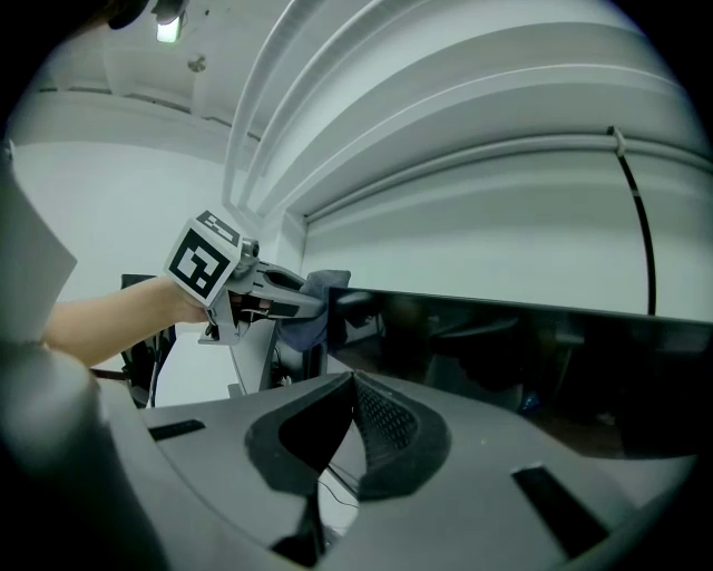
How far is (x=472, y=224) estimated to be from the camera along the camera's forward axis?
0.468m

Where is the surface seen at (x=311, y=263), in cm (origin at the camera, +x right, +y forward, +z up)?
(-33.3, 120.5, 17.1)

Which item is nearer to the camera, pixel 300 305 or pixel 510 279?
pixel 300 305

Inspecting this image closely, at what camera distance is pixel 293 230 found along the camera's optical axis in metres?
1.253

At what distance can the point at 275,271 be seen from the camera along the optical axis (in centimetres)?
22.2

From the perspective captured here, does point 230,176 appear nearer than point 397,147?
No

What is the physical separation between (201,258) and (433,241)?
2.057ft

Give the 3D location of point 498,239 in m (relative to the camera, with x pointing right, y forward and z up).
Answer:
(0.425, 0.408, 0.144)

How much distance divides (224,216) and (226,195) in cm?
27.0

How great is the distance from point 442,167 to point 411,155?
0.447ft

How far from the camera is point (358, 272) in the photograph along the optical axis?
83.6 centimetres

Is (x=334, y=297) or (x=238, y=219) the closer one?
(x=334, y=297)

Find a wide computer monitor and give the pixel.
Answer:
[535, 367]

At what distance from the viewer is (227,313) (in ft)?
0.499

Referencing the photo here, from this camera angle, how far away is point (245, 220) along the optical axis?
164.4cm

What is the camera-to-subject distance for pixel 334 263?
98.9cm

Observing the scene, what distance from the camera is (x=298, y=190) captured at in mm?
1053

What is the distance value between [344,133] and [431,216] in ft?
1.988
